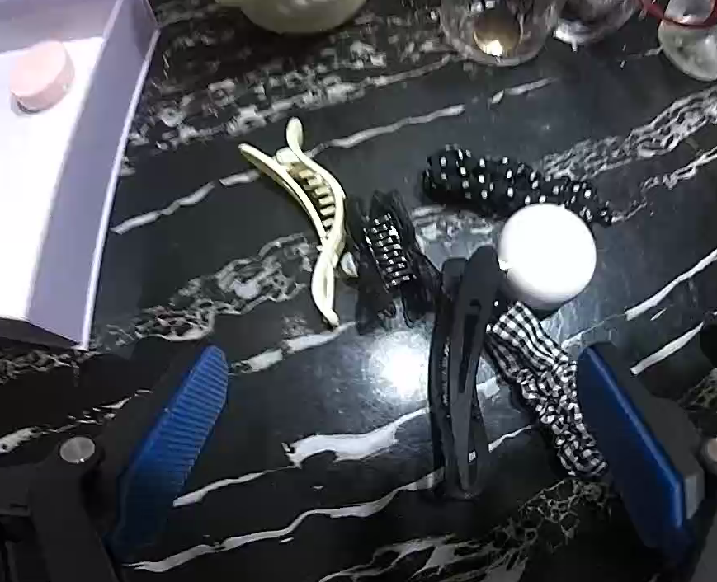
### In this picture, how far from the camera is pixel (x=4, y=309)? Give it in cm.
about 25.7 cm

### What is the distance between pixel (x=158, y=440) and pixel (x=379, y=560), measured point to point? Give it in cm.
about 17.6 cm

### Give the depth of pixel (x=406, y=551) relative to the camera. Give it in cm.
about 22.4 cm

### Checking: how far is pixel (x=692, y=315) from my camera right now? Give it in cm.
about 24.8 cm

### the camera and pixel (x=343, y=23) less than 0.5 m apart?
yes

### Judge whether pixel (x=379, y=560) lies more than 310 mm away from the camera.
no

